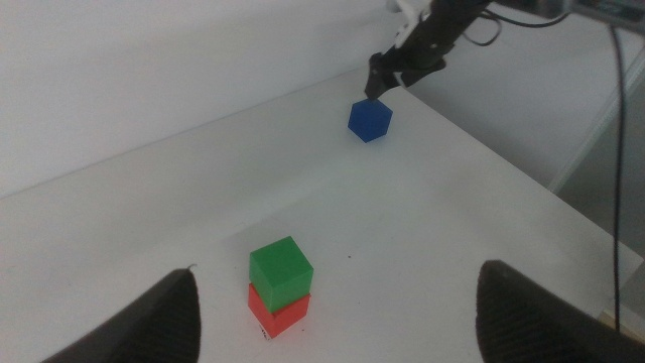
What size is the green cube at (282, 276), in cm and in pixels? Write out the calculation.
True size ≈ 6.9 cm
Edges: (266, 246), (296, 300)
Size in the image = sqrt((296 - 266)^2 + (300 - 246)^2) = 62 px
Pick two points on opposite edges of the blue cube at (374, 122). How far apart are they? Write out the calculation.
True size ≈ 6.7 cm
Edges: (350, 115), (388, 126)
Size in the image = sqrt((388 - 350)^2 + (126 - 115)^2) = 40 px
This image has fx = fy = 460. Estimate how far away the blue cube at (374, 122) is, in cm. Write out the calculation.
Depth = focal length * true size / size in the image = 460 * 6.7 / 40 = 77.0 cm
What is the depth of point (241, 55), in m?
0.756
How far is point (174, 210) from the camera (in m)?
0.658
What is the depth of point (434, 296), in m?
0.595
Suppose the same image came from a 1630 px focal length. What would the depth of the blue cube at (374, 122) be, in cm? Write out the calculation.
Depth = focal length * true size / size in the image = 1630 * 6.7 / 40 = 273.0 cm
